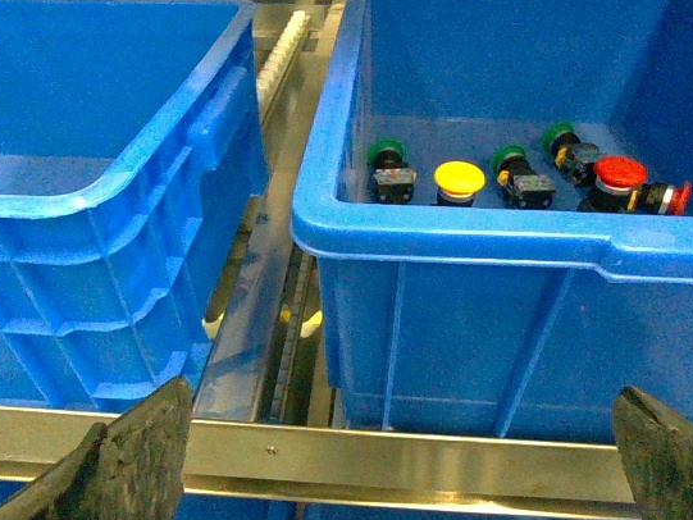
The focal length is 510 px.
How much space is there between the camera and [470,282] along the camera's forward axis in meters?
0.20

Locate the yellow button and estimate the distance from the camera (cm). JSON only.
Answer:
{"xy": [459, 178], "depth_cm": 43.4}

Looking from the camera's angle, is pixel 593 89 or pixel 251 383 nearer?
pixel 251 383

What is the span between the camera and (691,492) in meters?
0.08

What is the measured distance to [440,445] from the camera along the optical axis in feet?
0.90

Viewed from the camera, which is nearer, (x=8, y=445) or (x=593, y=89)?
(x=8, y=445)

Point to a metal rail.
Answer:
(401,454)

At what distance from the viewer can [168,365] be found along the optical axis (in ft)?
0.99

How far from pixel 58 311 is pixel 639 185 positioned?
45.8 centimetres

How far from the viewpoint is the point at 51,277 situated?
0.24 metres

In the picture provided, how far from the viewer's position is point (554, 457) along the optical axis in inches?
10.74

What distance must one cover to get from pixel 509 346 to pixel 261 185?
313 millimetres

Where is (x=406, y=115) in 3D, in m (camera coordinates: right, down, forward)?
(0.075, -0.179, 0.646)

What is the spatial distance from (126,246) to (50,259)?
0.105 ft

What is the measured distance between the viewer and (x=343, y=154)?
0.24m

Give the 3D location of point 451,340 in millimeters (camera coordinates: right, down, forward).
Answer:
(49, 37, 235)

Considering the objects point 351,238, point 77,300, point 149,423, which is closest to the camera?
point 149,423

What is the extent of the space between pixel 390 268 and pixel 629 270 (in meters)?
0.09

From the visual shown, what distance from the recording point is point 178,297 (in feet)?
0.99
